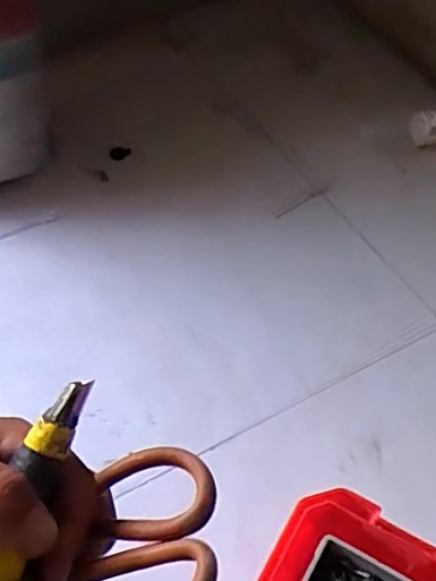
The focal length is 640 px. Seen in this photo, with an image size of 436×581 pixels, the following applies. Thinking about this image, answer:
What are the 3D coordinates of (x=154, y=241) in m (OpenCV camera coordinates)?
(-0.115, -0.085, 1.147)

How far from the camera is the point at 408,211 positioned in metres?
1.193

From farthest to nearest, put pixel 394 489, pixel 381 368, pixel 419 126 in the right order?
pixel 419 126
pixel 381 368
pixel 394 489

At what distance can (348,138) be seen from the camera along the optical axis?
123.0 centimetres

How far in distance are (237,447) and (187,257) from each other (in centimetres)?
35.9

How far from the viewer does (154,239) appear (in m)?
1.151

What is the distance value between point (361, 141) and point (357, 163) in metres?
0.041

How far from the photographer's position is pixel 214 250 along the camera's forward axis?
1.139 m

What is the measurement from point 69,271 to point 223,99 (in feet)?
1.722

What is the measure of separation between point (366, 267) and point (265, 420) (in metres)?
0.337

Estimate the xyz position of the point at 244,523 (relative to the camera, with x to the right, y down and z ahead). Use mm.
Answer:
(35, 319, 858)

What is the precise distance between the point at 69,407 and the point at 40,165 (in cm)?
96.2

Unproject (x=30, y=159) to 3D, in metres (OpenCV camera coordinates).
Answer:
(-0.334, -0.231, 1.127)

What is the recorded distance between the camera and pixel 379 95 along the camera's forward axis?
1.238 m

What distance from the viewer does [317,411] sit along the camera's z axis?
0.961 meters

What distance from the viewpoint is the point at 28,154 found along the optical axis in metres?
1.110

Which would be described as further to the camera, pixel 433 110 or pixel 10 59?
pixel 433 110

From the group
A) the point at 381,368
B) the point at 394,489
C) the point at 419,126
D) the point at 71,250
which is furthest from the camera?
the point at 419,126

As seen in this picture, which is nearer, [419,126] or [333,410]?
[333,410]

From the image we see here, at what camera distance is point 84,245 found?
1120 mm

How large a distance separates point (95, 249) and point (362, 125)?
541 millimetres

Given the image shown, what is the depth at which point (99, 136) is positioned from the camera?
128.0 cm

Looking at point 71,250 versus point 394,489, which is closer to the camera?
point 394,489
